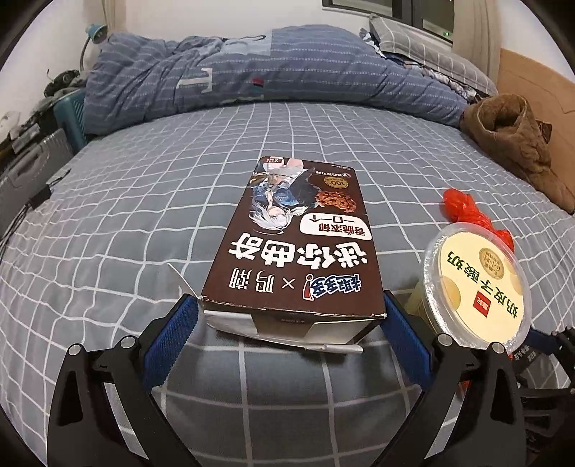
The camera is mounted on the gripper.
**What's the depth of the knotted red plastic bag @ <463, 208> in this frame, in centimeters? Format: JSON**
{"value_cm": 17.0}

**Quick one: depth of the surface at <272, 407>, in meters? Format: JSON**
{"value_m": 0.097}

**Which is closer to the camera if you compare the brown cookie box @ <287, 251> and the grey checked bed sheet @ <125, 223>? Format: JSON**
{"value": "brown cookie box"}

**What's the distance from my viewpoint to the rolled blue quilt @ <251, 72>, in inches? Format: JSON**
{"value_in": 20.4}

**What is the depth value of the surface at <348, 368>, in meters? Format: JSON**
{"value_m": 0.114}

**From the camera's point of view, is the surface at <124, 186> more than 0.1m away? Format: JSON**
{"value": true}

